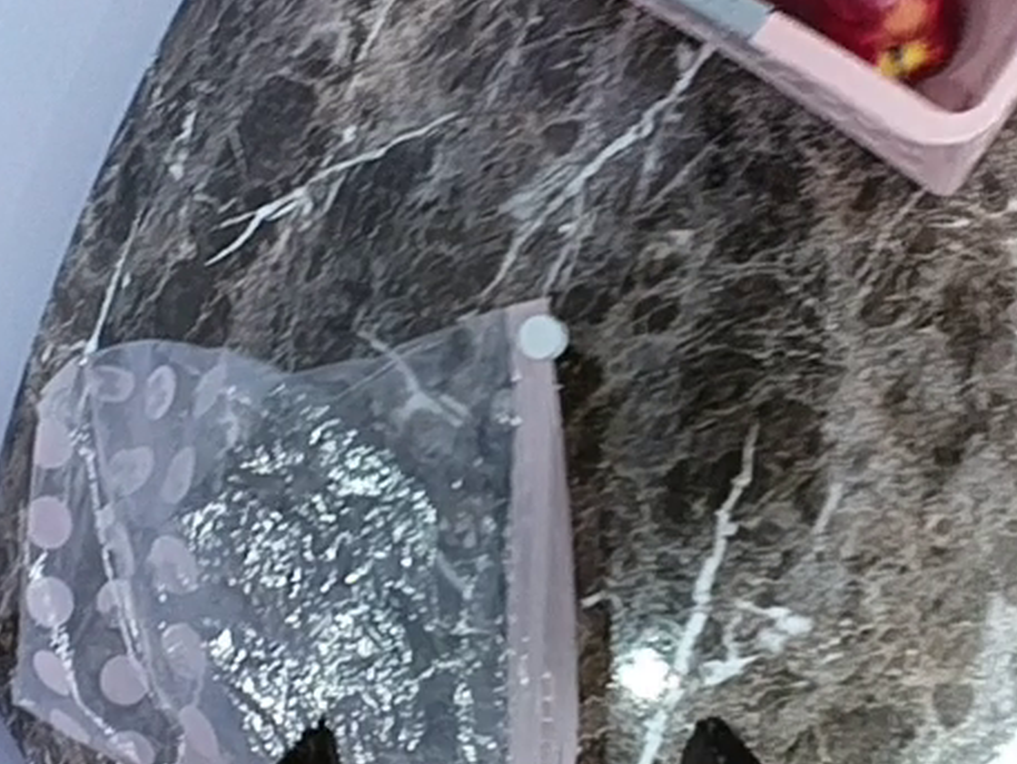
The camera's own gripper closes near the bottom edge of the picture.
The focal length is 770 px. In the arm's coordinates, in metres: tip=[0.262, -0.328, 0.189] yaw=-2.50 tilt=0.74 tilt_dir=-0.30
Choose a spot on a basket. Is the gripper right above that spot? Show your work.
Basket: at (933, 128)
Where the gripper would land: (753, 579)
Gap right in the picture ≈ 0.068 m
Gap up in the picture ≈ 0.116 m
Picture right, in the arm's axes = (cos(yaw), sin(yaw)) = (cos(-2.50), sin(-2.50)) = (-0.801, -0.598)
Picture up, in the arm's axes = (-sin(yaw), cos(yaw)) = (0.598, -0.801)
Move = gap right · picture right + gap up · picture up = 0.068 · (-0.801, -0.598) + 0.116 · (0.598, -0.801) = (0.015, -0.134) m
New position = tip + move = (0.262, -0.328) + (0.015, -0.134) = (0.277, -0.462) m
Length of the move = √(0.015² + (-0.134)²) = 0.135 m
Lined up (within 0.02 m)? 0.135 ≥ 0.02, so no
